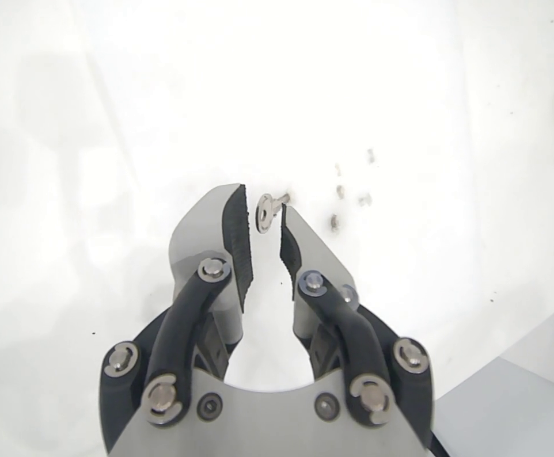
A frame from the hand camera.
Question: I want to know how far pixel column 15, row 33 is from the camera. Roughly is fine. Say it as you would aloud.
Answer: Ten centimetres.

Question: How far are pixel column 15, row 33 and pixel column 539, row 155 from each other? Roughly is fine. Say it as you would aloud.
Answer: Thirty-five centimetres.

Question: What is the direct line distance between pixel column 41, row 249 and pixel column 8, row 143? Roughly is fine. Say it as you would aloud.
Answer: Five centimetres.

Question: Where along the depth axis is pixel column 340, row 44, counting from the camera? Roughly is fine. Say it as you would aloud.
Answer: Fourteen centimetres.

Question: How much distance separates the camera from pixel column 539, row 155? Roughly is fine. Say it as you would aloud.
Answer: Twenty-one centimetres.

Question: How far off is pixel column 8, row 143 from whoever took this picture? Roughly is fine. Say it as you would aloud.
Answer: Eleven centimetres.

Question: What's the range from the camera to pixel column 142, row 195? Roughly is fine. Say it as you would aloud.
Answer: Thirteen centimetres.

